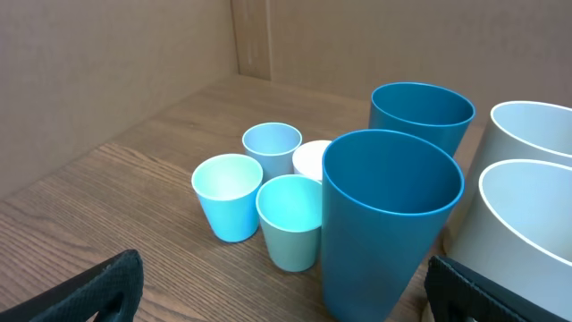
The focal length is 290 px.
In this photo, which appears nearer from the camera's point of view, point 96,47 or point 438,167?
point 438,167

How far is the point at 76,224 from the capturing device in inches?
14.55

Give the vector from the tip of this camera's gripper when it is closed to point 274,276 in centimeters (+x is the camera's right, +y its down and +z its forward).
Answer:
(-1.3, 8.9, 21.6)

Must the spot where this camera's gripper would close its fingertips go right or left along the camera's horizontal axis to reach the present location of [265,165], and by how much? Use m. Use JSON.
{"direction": "left", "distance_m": 0.025}

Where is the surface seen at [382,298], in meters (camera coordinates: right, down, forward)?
(0.075, 0.107, 0.227)

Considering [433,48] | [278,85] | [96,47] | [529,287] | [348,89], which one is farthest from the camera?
[278,85]

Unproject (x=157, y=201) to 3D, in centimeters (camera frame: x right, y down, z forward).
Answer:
(-18.0, 5.5, 40.2)

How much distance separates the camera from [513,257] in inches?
6.09

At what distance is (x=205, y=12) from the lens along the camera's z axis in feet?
2.101

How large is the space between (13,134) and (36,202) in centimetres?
10.0

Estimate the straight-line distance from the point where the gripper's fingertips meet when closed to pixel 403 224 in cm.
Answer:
9.7

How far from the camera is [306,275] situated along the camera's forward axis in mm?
312

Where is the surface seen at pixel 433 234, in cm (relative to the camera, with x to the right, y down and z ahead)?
(9.1, 4.5, 18.0)

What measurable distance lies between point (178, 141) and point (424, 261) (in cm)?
42.9

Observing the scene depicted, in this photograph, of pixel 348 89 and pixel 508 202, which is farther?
pixel 348 89

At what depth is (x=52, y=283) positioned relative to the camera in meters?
0.306

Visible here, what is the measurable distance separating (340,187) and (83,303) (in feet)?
0.654

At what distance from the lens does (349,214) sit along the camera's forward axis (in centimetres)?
17.9

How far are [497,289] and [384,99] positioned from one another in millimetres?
257

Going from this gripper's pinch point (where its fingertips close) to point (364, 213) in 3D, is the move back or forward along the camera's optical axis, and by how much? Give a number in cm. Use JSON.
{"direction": "forward", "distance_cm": 7.5}

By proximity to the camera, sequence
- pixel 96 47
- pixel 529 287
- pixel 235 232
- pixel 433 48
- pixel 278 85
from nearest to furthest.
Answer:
pixel 529 287
pixel 235 232
pixel 96 47
pixel 433 48
pixel 278 85

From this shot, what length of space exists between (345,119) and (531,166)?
402mm

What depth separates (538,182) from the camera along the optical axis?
19.8cm

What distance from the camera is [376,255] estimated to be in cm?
18.9

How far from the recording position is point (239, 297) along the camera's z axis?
0.960 ft

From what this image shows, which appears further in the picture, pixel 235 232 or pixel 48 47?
pixel 48 47

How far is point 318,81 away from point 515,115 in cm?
46.2
